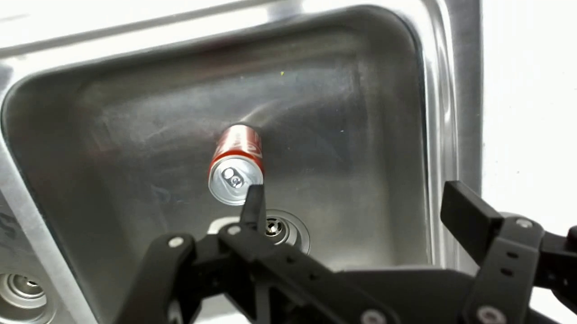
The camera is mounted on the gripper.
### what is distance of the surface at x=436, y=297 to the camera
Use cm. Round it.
roughly 9cm

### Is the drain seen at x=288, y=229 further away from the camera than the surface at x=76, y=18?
yep

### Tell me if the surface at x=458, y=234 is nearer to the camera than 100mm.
nope

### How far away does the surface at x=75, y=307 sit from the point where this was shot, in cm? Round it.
roughly 33cm

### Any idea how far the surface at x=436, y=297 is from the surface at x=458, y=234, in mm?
roughly 70mm

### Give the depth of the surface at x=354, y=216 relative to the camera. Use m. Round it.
roughly 0.46m

